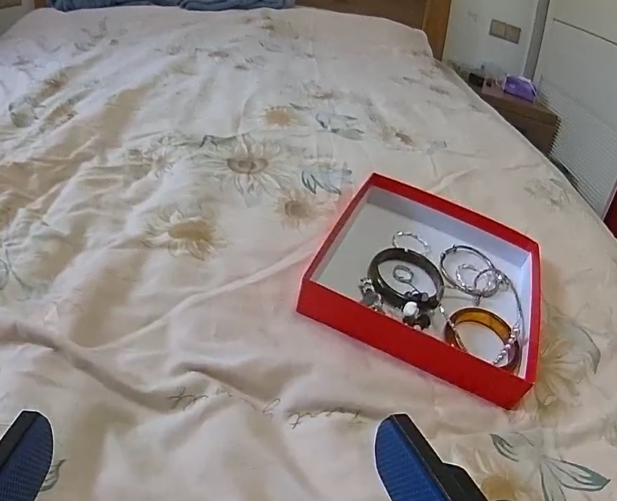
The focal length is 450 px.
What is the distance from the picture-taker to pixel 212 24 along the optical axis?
129.7 cm

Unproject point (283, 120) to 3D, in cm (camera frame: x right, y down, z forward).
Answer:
(-3.5, -20.8, 70.3)

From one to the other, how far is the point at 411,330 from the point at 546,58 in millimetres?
2089

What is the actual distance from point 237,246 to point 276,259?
0.040 meters

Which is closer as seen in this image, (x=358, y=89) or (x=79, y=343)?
(x=79, y=343)

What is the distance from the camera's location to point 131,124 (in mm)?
636

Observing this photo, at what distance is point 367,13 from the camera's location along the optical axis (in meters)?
1.770

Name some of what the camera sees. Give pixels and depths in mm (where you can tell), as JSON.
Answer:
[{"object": "shallow red box", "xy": [405, 348], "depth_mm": 337}, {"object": "amber bangle", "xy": [483, 319]}, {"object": "black bangle", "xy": [383, 264]}, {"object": "nightstand", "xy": [521, 103], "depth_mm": 1718}]

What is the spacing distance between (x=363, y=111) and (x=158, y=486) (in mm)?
728

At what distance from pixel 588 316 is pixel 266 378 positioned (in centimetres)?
35.1

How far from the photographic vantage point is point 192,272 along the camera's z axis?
38.9 cm

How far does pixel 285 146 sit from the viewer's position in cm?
61.1

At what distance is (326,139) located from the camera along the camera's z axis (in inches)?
25.93

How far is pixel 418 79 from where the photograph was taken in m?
1.174

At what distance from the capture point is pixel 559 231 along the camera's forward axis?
0.534m

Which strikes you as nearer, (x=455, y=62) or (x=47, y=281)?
(x=47, y=281)

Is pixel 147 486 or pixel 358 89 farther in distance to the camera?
pixel 358 89

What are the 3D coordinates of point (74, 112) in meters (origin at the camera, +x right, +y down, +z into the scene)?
(-0.384, -0.246, 0.666)
